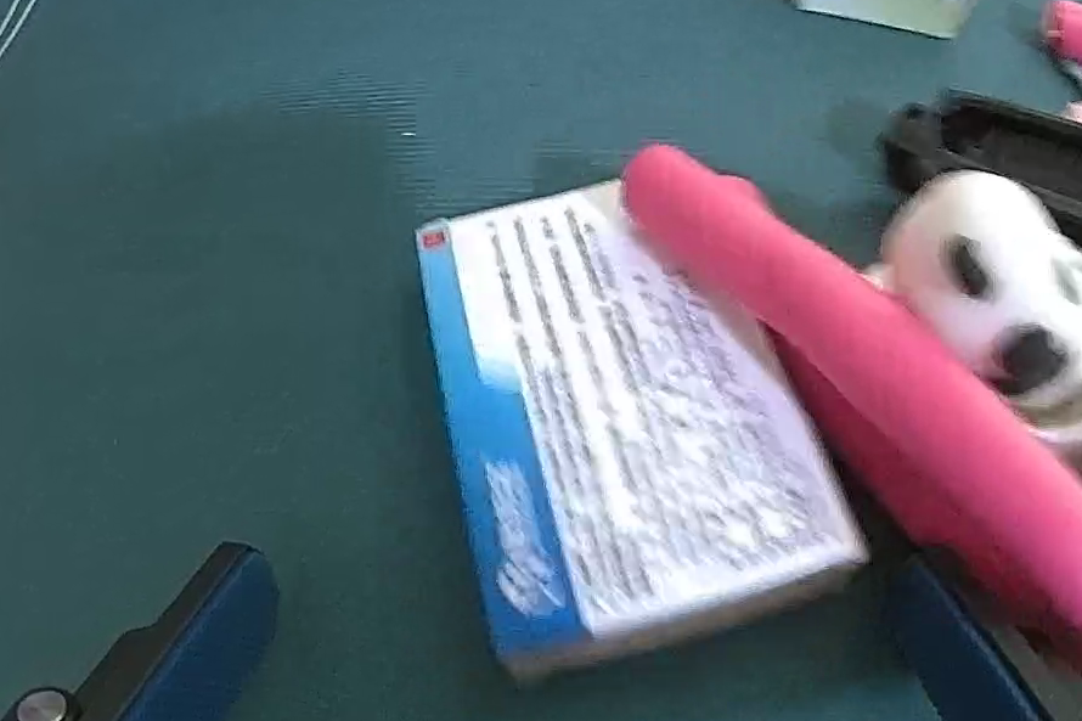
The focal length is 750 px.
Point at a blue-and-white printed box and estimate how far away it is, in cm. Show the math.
Position in the image: (634, 426)
Edges: (453, 459), (776, 375)
Span in the image = √((776 - 453)² + (459 - 375)²) = 334 px
Actual span ≈ 5.2 cm
Depth = focal length × actual span / span in the image = 750 × 5.2 / 334 = 11.7 cm
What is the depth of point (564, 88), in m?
0.19
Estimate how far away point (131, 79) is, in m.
0.21
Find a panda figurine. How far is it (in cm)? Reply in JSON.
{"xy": [1010, 292], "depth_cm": 9.3}
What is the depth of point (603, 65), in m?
0.19
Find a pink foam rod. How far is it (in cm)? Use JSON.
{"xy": [889, 401], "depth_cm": 9.9}
